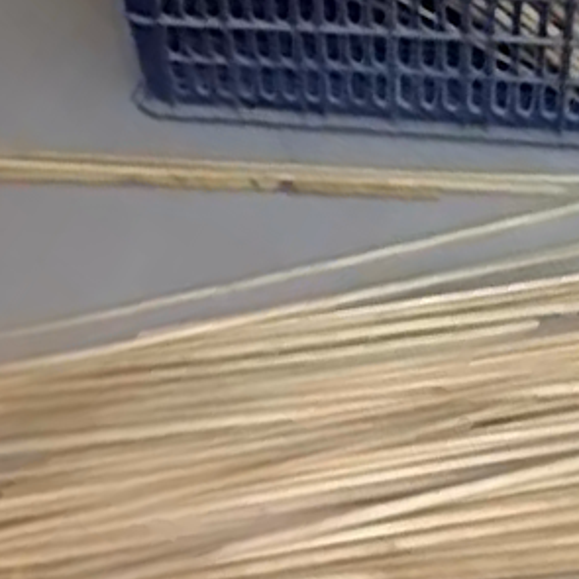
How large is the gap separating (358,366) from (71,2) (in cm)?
71.1

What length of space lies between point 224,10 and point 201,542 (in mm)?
466

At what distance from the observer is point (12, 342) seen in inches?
34.16

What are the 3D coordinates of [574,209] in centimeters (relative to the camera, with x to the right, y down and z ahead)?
(22.2, -6.3, 92.9)

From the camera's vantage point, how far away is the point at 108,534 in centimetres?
73.0

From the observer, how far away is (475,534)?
0.704m

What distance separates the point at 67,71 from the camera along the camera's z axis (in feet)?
4.372

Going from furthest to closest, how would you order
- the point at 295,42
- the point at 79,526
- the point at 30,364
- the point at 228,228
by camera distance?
1. the point at 228,228
2. the point at 295,42
3. the point at 30,364
4. the point at 79,526

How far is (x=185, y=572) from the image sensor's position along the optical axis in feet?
2.286

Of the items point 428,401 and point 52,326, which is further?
point 52,326

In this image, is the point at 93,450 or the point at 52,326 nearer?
the point at 93,450

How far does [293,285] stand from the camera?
2.975ft

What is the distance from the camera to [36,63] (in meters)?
1.347

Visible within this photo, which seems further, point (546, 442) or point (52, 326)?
point (52, 326)

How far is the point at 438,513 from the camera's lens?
715mm

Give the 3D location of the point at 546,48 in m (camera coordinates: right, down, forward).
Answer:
(0.203, -0.191, 0.937)

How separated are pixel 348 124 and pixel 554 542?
1.485 feet

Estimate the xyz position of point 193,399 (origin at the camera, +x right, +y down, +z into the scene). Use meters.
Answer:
(-0.065, 0.075, 0.813)

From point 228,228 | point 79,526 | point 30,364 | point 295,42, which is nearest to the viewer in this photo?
point 79,526

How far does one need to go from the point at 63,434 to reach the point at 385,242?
0.315 meters

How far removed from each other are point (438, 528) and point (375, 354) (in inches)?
6.19

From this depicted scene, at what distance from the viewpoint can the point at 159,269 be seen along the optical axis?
48.55 inches

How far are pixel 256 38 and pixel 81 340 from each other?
30.3cm
